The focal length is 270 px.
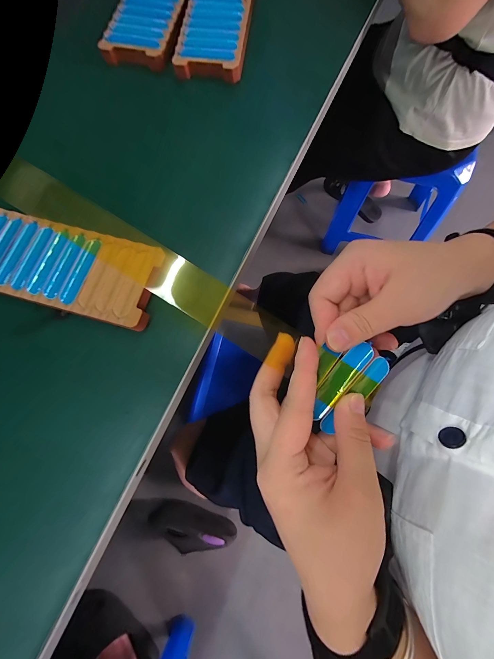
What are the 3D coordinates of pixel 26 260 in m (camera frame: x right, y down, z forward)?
(-0.190, -0.063, 0.256)

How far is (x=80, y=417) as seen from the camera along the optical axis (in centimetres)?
60.9

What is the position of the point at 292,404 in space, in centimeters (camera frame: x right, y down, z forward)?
(2.8, 4.1, 15.1)

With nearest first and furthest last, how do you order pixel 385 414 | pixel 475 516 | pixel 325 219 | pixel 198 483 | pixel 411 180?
pixel 475 516 < pixel 385 414 < pixel 198 483 < pixel 411 180 < pixel 325 219

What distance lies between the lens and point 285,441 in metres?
0.14

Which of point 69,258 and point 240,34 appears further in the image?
point 240,34

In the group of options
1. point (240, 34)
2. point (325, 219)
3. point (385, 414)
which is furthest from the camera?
point (325, 219)

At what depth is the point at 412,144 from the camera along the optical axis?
1.630ft

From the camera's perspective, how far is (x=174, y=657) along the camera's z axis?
68.7cm

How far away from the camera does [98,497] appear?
0.53 m

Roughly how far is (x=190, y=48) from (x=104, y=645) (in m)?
1.20

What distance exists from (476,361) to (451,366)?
0.02 meters

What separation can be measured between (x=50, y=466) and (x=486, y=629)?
0.59 meters

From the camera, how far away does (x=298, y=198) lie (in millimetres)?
1033

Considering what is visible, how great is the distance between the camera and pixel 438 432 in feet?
0.55

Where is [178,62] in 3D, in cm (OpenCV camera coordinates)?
(-7.1, -29.5, 29.5)

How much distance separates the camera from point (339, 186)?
846 millimetres

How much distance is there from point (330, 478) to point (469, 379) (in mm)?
113

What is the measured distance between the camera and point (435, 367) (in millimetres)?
198

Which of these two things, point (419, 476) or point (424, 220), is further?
point (424, 220)

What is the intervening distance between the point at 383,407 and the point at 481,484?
4.31 inches

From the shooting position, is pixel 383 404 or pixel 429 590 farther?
pixel 383 404

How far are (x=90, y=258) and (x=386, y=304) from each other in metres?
0.24
